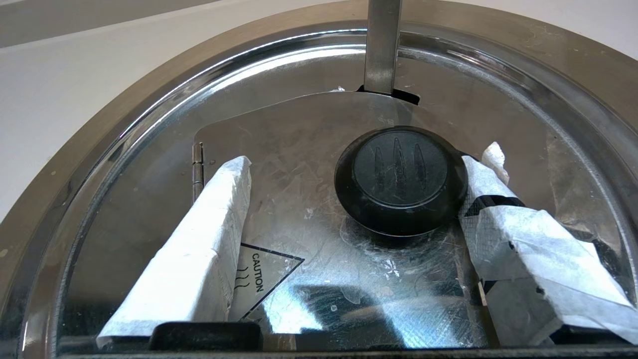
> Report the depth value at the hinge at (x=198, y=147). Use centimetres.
The hinge at (x=198, y=147) sits about 15.2 cm away.
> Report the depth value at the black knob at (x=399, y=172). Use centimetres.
The black knob at (x=399, y=172) sits about 10.3 cm away.
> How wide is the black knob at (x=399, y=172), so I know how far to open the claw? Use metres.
0.043 m
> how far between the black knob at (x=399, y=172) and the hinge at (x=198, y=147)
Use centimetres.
Estimated: 9.8 cm.
